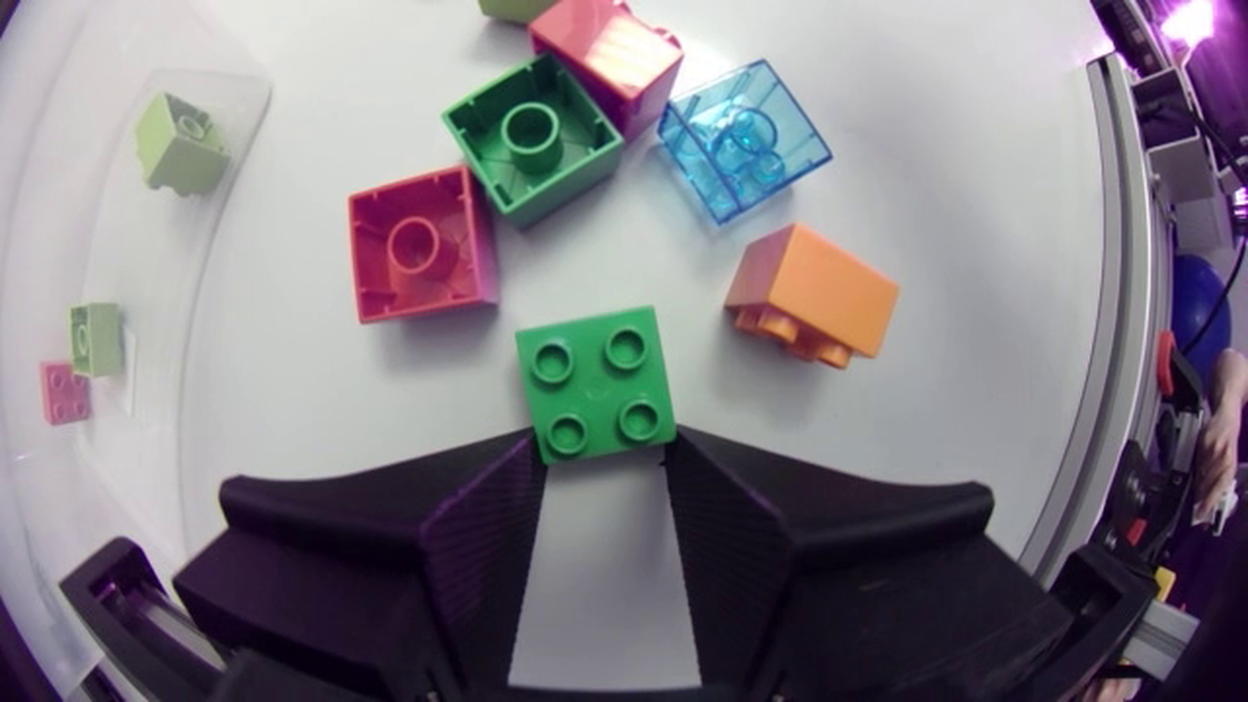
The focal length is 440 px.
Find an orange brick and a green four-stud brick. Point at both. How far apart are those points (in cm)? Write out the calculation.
Orange brick: at (816, 295), depth ≈ 8.7 cm
Green four-stud brick: at (593, 383), depth ≈ 9.8 cm
Offset in the image plane ≈ 5.1 cm
Depth offset = 9.8 − 8.7 = 1.1 cm
Distance = √(offset in the image plane² + depth offset²) = √(5.1² + 1.1²) = 5.2 cm
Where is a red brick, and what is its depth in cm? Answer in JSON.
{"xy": [609, 55], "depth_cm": 8.6}
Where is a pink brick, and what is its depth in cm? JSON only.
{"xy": [416, 242], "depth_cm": 9.9}
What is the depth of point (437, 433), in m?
0.11
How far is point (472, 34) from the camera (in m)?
0.11
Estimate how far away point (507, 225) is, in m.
0.11
